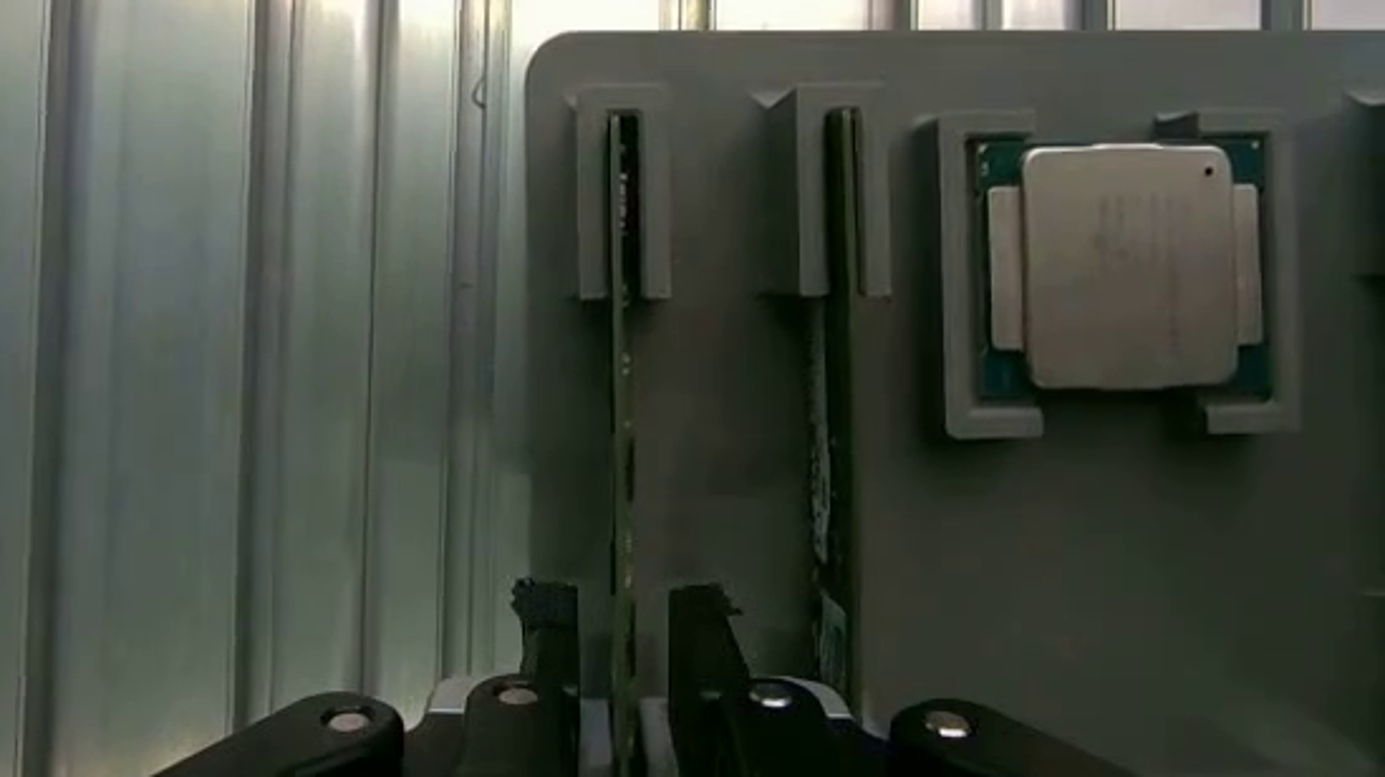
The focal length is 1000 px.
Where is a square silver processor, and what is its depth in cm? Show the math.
Location: (1123, 220)
Edge pixels: (1127, 144), (1133, 389)
Size in pixels = √((1133 - 1127)² + (389 - 144)²) = 245 px
True size ≈ 4.3 cm
Depth = focal length × true size / size in pixels = 1000 × 4.3 / 245 = 17.6 cm
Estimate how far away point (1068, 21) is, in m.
0.20
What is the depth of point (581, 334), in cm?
18.5
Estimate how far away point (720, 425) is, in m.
0.18
